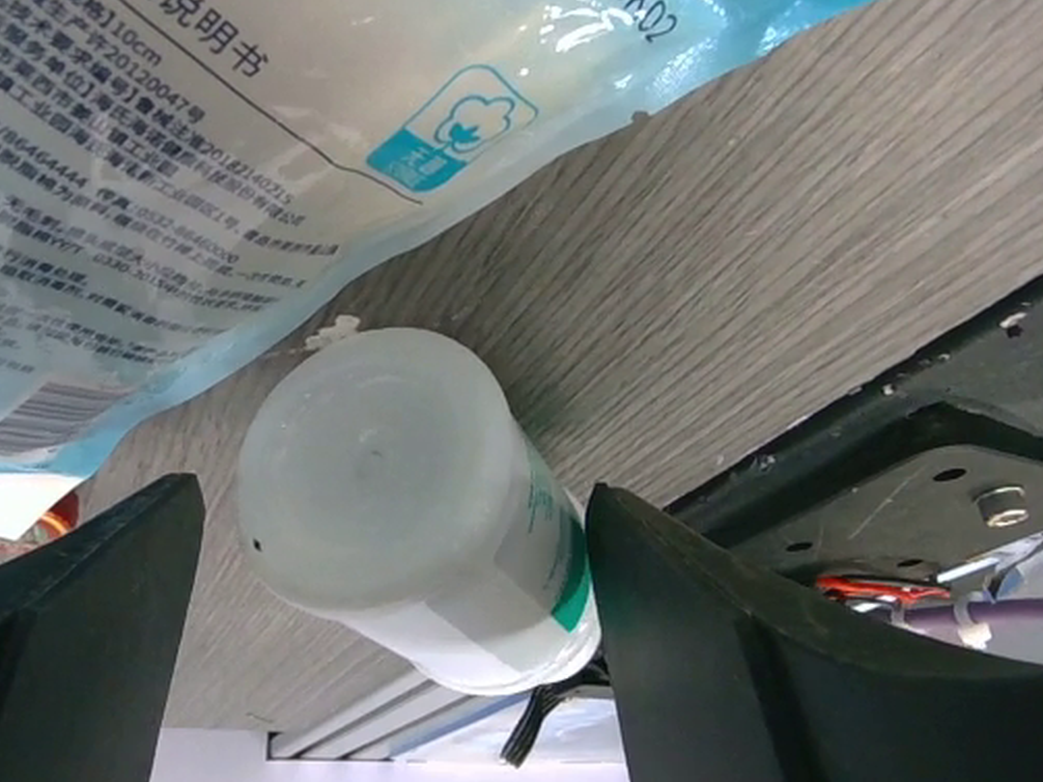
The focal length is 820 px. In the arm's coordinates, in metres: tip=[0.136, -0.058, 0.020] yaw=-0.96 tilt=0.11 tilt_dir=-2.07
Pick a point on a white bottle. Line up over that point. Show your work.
White bottle: at (405, 515)
Going straight down, the gripper lands at: (390, 488)
Gap right in the image ≈ 0.001 m
Gap up in the image ≈ 0.036 m (measured parallel to the ground, though from here the point appears below the landing spot)
Image right, in the arm's axes = (cos(yaw), sin(yaw)) = (cos(-0.96), sin(-0.96)) = (0.574, -0.819)
Image up, in the arm's axes = (-sin(yaw), cos(yaw)) = (0.819, 0.574)
Move = gap right × image right + gap up × image up = 0.001 × (0.574, -0.819) + 0.036 × (0.819, 0.574) = (0.030, 0.020) m
Goal = tip + move = (0.136, -0.058) + (0.030, 0.020) = (0.166, -0.038) m
Distance to move = √(0.030² + 0.020²) = 0.036 m
Lined up already (within 0.02 m)? 0.036 ≥ 0.02, so no
